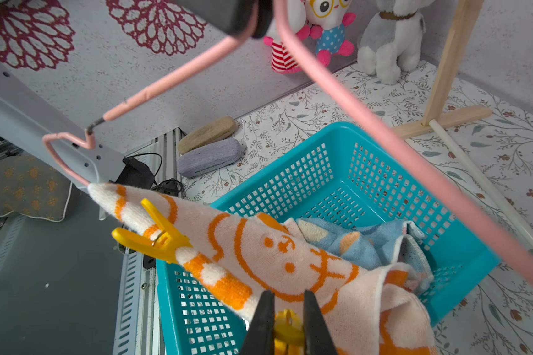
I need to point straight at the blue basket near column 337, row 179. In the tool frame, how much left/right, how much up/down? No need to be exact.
right: 9 cm; down: 9 cm
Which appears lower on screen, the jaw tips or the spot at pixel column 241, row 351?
the spot at pixel column 241, row 351
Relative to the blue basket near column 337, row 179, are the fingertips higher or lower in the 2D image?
lower
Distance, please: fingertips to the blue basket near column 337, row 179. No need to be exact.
33 cm
